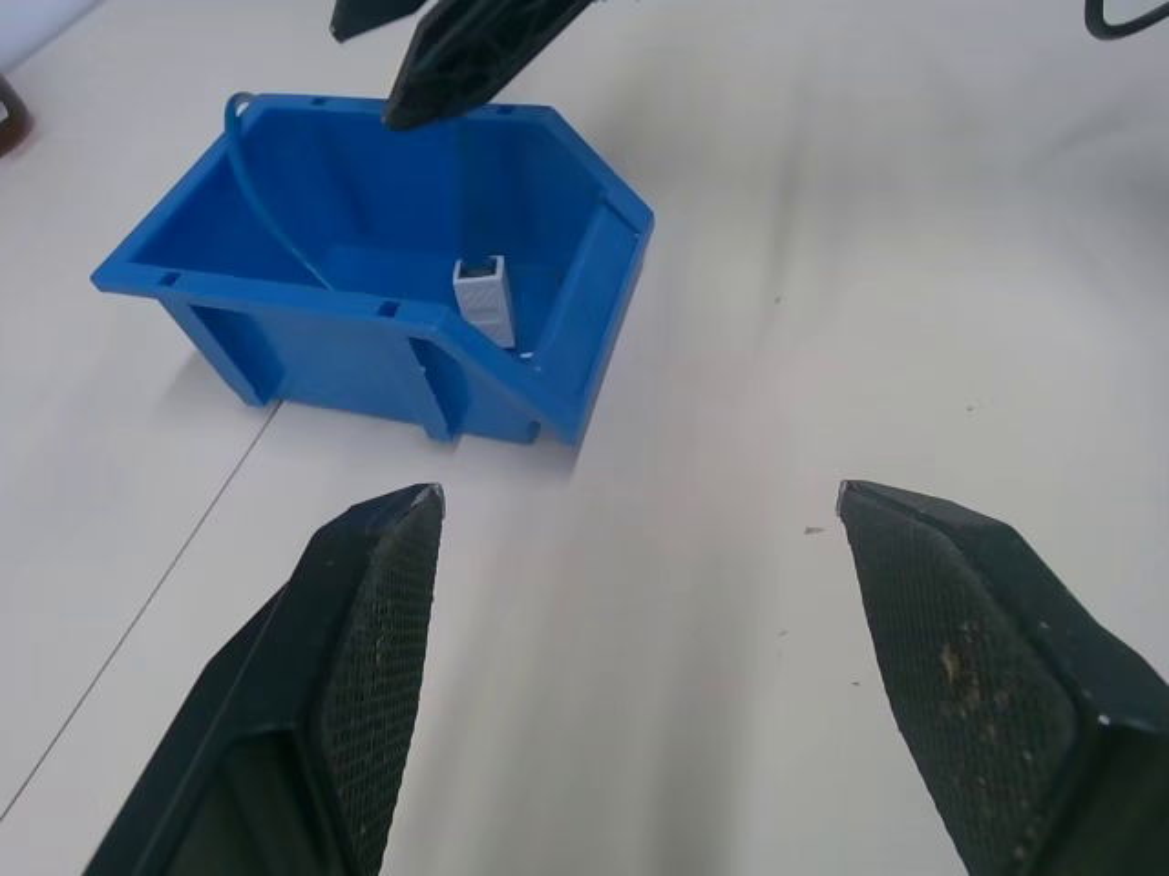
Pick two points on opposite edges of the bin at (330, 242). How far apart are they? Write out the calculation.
True span ≈ 18.5 cm
Endpoints: (152, 210), (628, 298)
Span in the image = sqrt((628 - 152)^2 + (298 - 210)^2) = 484 px
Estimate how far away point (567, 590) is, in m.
0.24
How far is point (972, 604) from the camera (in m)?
0.07
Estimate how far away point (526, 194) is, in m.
0.31
